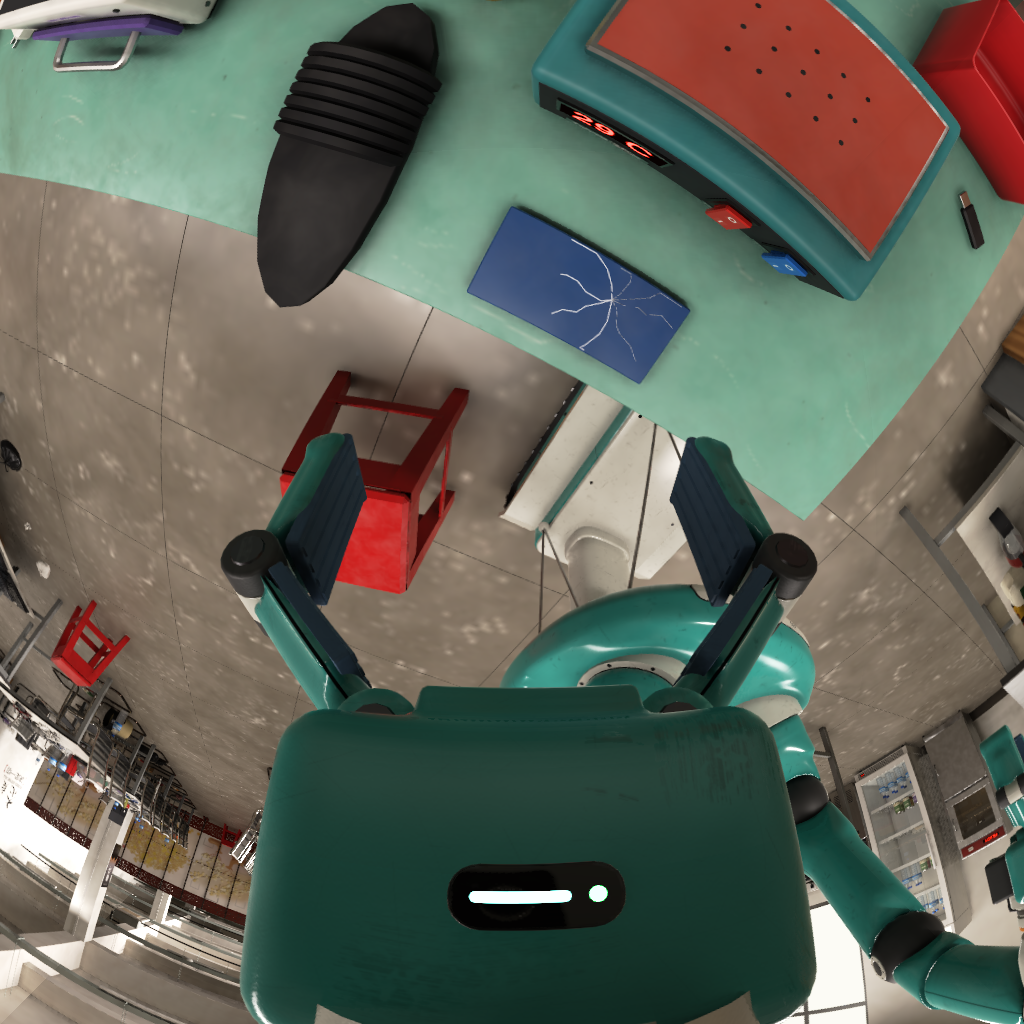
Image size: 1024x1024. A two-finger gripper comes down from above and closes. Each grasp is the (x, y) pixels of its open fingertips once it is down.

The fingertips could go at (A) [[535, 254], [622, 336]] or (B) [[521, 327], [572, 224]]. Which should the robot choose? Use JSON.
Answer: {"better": "B", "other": "too_narrow"}

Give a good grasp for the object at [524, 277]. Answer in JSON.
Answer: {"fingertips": [[550, 344], [611, 244]]}

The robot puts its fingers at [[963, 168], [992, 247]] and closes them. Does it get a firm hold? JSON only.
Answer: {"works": false, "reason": "misses"}

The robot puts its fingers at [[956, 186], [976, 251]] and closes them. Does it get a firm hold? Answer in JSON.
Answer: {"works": true}

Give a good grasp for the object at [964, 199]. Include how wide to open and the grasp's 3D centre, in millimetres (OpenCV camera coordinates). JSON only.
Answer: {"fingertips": [[956, 233], [979, 208]], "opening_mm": 46, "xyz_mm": [409, -261, 206]}

